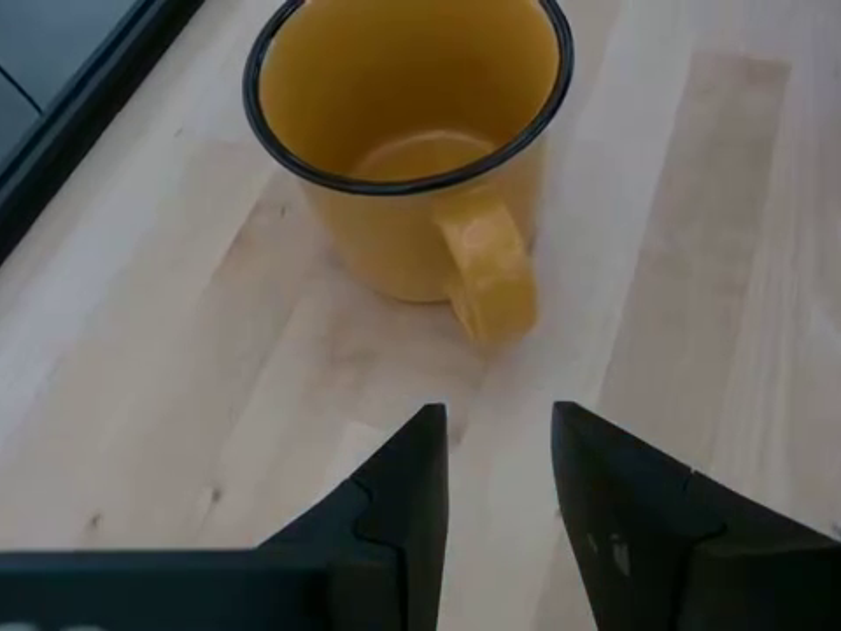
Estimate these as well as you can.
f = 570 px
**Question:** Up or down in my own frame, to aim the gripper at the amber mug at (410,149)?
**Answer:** up

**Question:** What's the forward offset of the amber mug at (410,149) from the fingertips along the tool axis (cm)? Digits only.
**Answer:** 20.1

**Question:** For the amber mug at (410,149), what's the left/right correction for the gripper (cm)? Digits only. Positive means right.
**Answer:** -2.7

